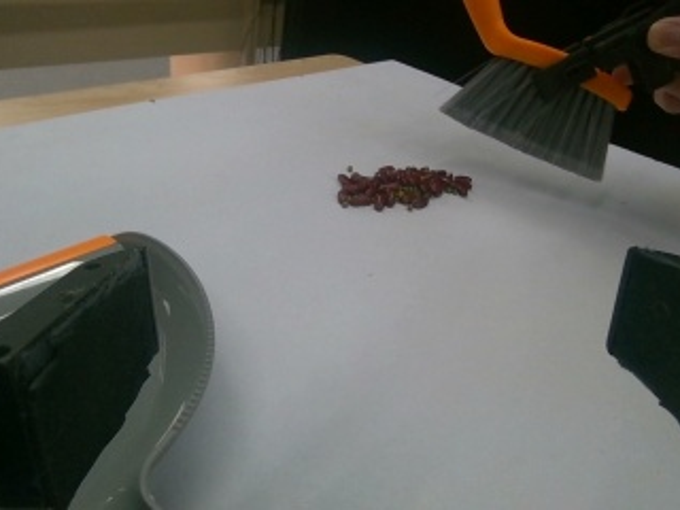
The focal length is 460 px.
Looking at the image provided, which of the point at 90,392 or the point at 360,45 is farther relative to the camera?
the point at 360,45

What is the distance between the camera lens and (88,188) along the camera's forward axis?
29.8 cm

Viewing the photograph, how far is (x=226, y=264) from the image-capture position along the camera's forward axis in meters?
0.262

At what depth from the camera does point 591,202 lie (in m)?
0.412

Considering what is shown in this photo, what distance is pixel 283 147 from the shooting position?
1.298 ft

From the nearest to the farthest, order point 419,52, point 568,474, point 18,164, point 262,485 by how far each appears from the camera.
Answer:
point 262,485, point 568,474, point 18,164, point 419,52

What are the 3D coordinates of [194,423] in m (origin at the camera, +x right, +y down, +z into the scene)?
(-0.058, 0.068, 0.183)

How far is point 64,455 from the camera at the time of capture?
0.207 feet

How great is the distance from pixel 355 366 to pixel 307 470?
2.24 inches

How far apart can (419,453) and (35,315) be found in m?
0.163

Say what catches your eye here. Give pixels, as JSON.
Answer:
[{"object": "dustpan", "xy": [164, 341]}]

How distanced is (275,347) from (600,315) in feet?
0.659

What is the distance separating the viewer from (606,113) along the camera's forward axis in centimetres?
36.5

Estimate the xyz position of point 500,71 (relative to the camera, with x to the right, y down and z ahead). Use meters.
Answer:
(0.128, -0.147, 0.368)

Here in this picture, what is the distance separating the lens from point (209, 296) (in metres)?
0.240

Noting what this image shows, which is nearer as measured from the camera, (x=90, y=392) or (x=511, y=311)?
(x=90, y=392)

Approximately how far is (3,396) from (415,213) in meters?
0.308

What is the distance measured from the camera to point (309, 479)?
6.81 inches
